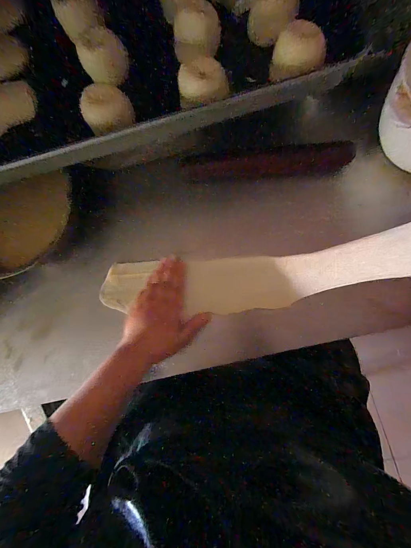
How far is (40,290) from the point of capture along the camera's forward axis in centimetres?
44.3

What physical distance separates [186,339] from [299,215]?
0.913 ft

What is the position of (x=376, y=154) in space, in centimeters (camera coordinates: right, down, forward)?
(26.2, -18.3, 38.3)

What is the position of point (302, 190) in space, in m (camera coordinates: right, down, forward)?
(0.161, -0.137, 0.414)

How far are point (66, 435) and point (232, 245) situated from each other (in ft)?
1.097

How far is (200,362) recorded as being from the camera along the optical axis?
1.225 feet

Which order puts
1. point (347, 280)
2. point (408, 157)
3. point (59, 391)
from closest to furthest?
point (347, 280) → point (408, 157) → point (59, 391)

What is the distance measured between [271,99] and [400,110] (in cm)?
15.7

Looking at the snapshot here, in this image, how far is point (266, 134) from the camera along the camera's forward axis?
0.376 m

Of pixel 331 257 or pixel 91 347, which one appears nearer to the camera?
pixel 331 257

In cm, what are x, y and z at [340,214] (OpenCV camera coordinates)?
(22.8, -10.0, 42.2)

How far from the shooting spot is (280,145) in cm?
38.5

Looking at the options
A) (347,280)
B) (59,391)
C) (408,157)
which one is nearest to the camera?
(347,280)

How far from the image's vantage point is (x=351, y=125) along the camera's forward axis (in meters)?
0.367

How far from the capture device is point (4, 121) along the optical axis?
38.5 centimetres

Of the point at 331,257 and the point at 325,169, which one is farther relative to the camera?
the point at 325,169

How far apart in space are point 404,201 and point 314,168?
15.4cm

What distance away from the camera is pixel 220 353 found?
380 mm

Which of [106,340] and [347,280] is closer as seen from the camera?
[347,280]

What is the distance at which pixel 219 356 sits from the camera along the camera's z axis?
1.243 feet

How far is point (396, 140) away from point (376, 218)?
0.115 meters

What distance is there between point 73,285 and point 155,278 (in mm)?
161

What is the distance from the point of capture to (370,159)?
1.267 feet
